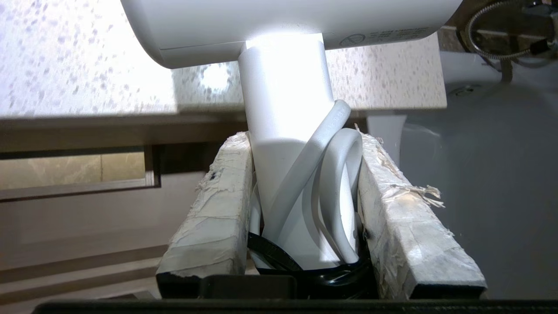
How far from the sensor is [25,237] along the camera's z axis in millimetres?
595

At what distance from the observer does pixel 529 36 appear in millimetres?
674

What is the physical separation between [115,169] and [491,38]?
3.147 feet

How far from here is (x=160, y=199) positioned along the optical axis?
0.708m

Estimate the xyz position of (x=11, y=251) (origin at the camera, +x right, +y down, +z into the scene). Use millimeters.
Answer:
(-576, 201, 584)

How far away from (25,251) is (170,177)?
33.3 cm

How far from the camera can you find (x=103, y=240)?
2.133ft

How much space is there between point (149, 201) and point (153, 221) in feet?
0.169

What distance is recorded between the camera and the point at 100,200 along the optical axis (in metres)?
0.654

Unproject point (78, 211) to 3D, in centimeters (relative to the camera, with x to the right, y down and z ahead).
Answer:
(-47.2, 12.5, 63.7)

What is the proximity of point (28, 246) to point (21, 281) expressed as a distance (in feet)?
0.237

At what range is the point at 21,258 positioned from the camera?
23.19 inches

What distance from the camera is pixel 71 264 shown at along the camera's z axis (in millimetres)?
620

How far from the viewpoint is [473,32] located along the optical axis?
0.642 m

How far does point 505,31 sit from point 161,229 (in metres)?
0.967

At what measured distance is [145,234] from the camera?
687 mm

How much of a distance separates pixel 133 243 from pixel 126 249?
0.76 inches

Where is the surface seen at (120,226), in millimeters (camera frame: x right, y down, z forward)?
(-390, 165, 667)
